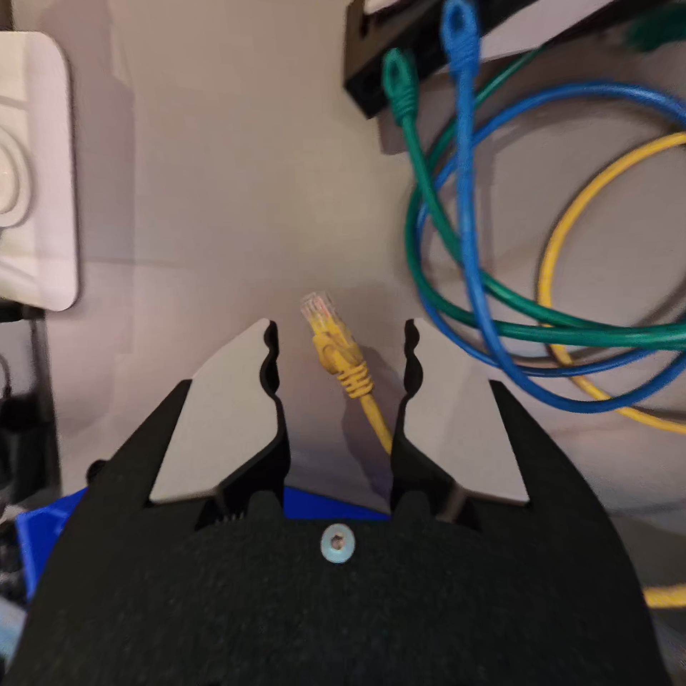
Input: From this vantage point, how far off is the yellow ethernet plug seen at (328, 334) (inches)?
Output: It's about 4.1 in away.
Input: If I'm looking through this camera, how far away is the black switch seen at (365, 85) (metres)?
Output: Looks like 0.146 m.
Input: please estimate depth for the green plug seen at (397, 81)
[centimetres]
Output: 13.0 cm, roughly.
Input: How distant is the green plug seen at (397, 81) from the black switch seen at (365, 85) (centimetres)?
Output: Straight line: 2.4 cm.
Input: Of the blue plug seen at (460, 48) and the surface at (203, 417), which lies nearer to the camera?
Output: The surface at (203, 417), it seems.
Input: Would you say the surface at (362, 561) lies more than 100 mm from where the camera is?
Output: No.
